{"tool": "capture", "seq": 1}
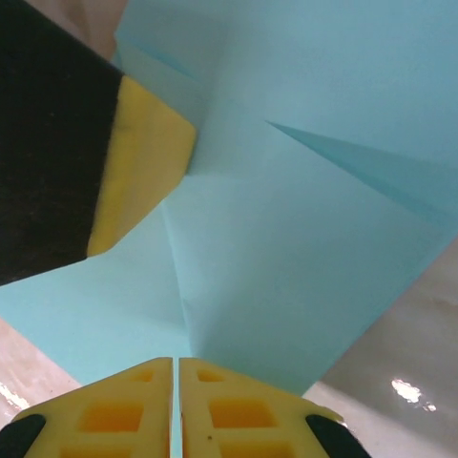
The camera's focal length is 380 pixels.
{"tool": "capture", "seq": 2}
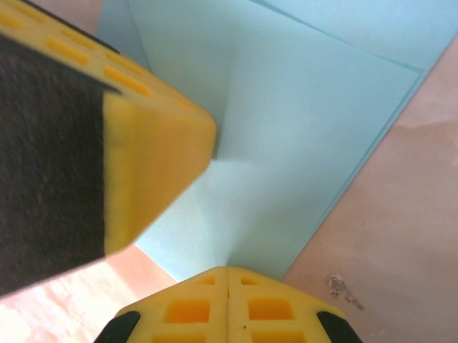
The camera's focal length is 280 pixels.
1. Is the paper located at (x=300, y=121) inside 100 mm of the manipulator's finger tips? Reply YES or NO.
YES.
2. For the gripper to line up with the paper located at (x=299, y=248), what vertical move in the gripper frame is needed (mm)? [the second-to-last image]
Up by 28 mm.
